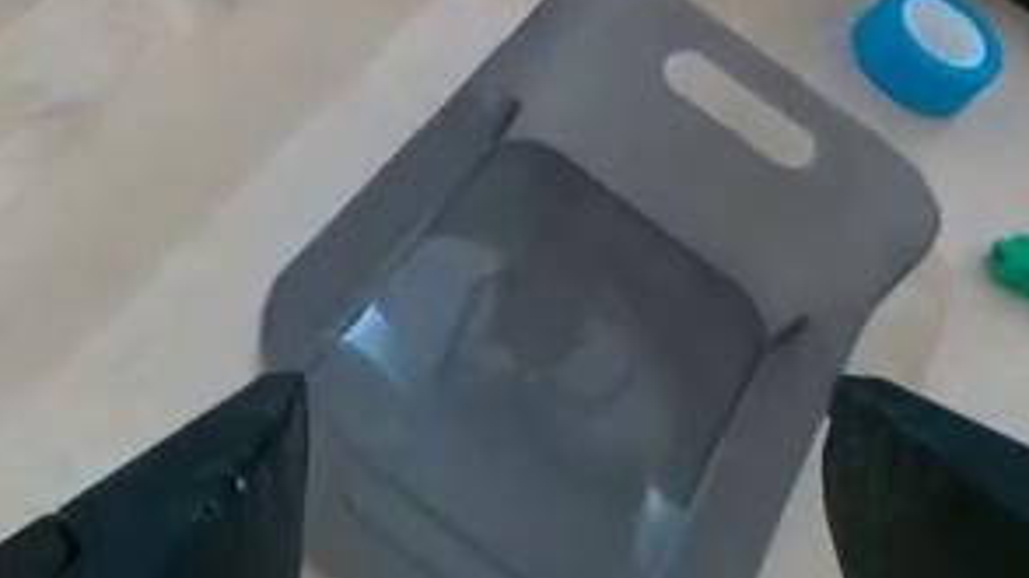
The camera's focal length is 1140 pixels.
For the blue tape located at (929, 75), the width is 0.060 meters.
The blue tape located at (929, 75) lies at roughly 0.496 meters from the camera.
